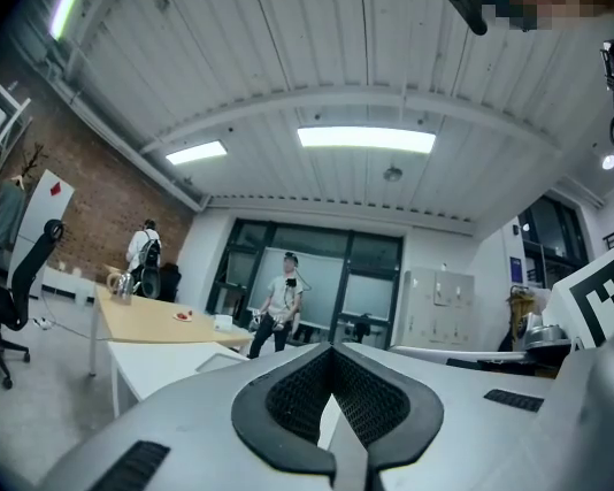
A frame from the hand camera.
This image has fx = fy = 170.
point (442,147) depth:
137 cm
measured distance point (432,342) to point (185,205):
507 cm
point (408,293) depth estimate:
182 cm
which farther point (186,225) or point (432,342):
Point (186,225)
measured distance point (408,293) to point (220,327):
198 cm
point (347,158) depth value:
197 cm
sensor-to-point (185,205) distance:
356 cm
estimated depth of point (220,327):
116 cm
